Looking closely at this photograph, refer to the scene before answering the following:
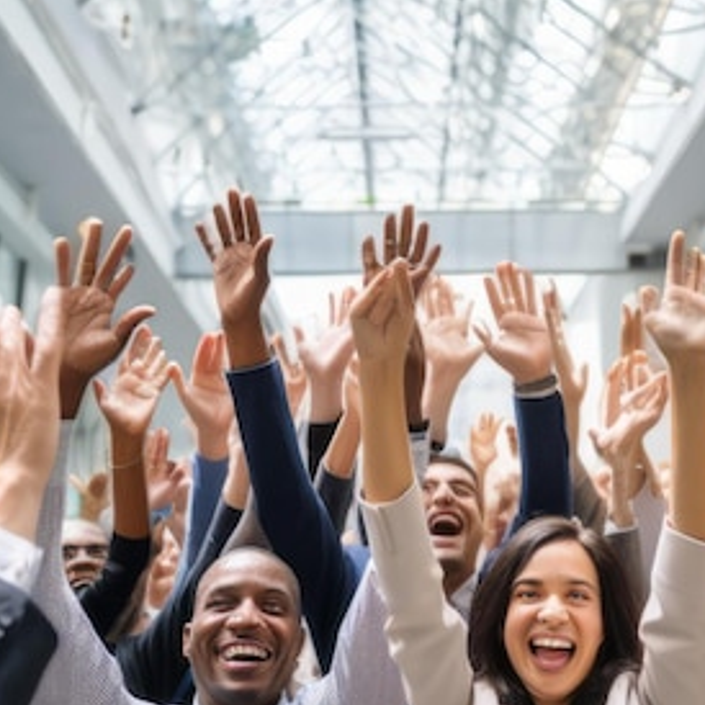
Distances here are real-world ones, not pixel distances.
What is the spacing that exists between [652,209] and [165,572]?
9452 millimetres

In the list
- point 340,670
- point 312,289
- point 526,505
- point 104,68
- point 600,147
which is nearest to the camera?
point 340,670

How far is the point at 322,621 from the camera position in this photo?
203 cm

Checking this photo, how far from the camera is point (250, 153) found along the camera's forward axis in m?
14.4

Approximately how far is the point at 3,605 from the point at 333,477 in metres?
1.60

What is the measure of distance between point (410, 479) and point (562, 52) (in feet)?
34.8

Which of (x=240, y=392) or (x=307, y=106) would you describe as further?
(x=307, y=106)

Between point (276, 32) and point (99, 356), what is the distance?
1126 cm

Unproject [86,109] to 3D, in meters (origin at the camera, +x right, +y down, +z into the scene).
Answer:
(-2.47, -2.21, 9.62)

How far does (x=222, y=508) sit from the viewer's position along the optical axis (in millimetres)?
2365

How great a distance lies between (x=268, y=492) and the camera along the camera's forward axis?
6.19 feet

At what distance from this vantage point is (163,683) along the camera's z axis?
218 centimetres

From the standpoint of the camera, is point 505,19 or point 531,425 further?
point 505,19

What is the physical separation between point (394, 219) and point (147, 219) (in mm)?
10160

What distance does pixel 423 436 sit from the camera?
208 cm

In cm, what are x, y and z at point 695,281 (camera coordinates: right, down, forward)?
(67, -13, 189)

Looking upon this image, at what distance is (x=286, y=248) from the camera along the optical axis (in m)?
13.3

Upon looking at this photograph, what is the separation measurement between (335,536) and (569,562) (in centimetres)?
54

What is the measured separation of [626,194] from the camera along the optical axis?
504 inches

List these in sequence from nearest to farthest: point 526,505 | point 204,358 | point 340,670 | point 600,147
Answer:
point 340,670
point 526,505
point 204,358
point 600,147

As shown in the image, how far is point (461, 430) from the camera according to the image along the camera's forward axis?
64.4ft

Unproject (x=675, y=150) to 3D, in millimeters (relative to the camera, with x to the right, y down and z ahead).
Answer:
(3400, -2068, 10375)

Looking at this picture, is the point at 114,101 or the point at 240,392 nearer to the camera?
the point at 240,392
